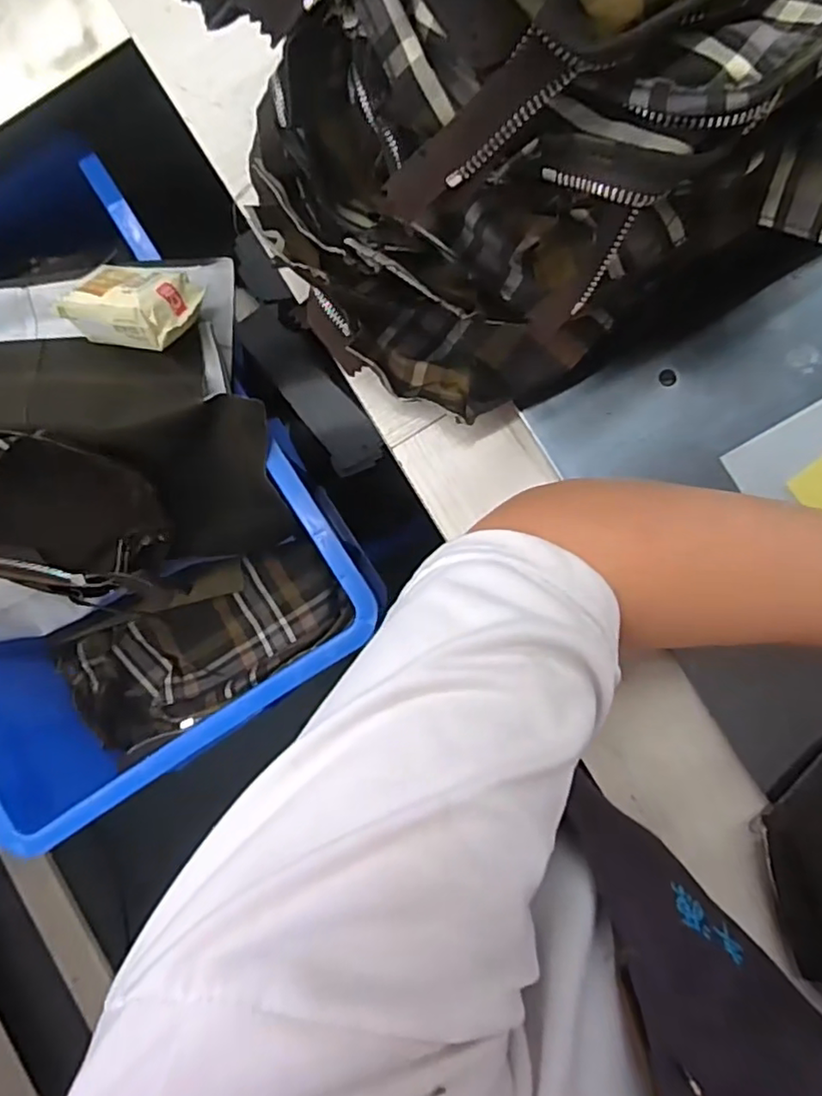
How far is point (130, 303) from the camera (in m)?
0.467
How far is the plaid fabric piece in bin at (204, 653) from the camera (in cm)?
63.7
